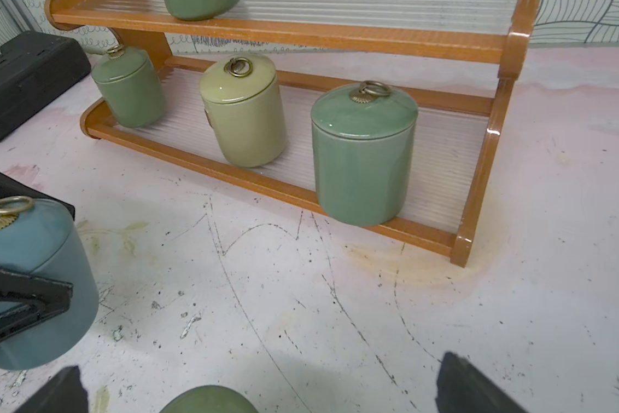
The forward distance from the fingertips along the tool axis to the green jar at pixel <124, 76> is 0.386 meters.
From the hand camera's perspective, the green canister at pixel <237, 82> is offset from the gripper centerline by 0.004 meters up.
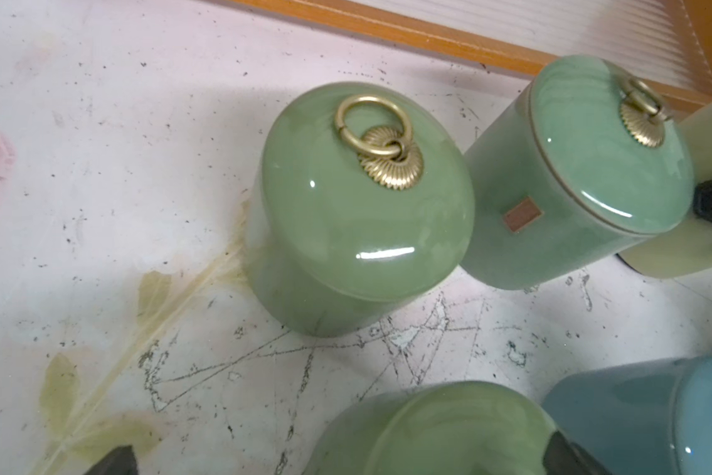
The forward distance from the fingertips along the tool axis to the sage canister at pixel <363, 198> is 0.053 meters.
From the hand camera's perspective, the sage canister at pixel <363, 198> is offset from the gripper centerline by 0.040 meters up.
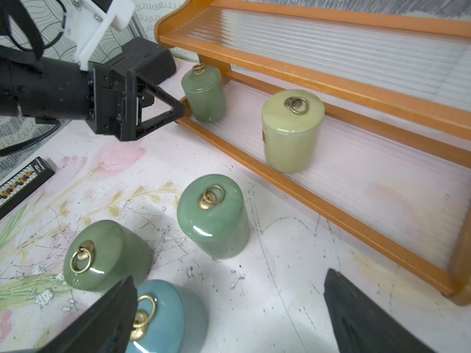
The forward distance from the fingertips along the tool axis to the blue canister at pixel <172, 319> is 0.040 meters.
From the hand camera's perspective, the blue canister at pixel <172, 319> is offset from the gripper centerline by 0.099 meters down.
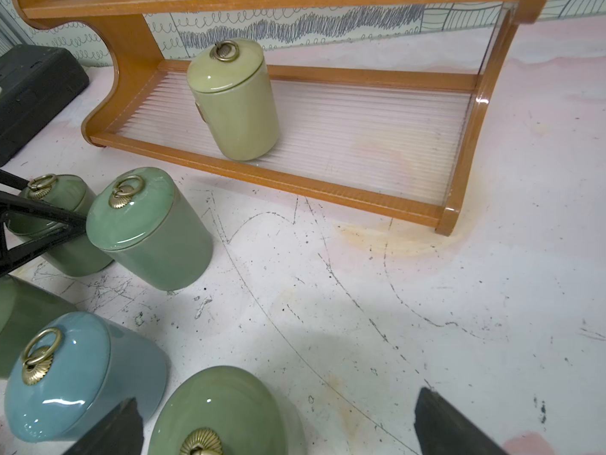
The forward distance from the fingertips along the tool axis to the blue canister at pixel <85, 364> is 0.066 meters.
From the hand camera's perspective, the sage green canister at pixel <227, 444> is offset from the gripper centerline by 0.050 meters down.
